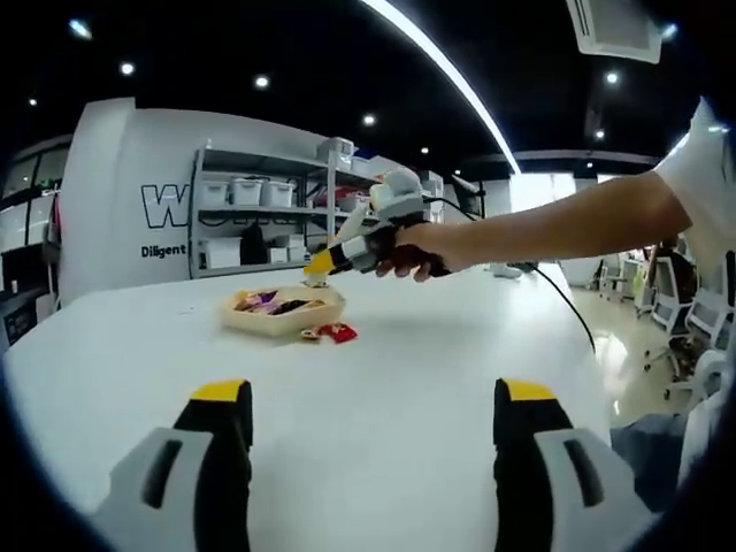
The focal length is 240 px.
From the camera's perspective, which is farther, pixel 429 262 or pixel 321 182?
pixel 321 182

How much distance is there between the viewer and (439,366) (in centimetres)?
21.4

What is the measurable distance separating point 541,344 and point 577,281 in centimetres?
485.9

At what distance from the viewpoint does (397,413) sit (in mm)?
148

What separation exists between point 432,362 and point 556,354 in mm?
144

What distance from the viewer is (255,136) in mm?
2357

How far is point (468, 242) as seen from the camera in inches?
11.08

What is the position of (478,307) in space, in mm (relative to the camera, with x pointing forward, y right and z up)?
(416, 197, -57)

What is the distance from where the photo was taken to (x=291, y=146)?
2753 mm

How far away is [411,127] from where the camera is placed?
3.45 metres

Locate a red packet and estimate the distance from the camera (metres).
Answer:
[336,334], 0.282 metres

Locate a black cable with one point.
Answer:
(580, 319)

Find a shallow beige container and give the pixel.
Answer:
[282, 313]

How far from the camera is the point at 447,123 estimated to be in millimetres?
3276

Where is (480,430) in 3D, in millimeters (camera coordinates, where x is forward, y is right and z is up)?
(120, 68, -97)

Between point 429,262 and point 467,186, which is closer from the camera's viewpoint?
point 429,262

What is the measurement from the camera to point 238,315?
0.28 meters

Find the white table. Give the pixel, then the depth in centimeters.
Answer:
(403, 380), 19.3 centimeters

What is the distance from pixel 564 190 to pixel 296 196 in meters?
5.35

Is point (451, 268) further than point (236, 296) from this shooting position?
No

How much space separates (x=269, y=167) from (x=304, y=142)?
2.861 ft
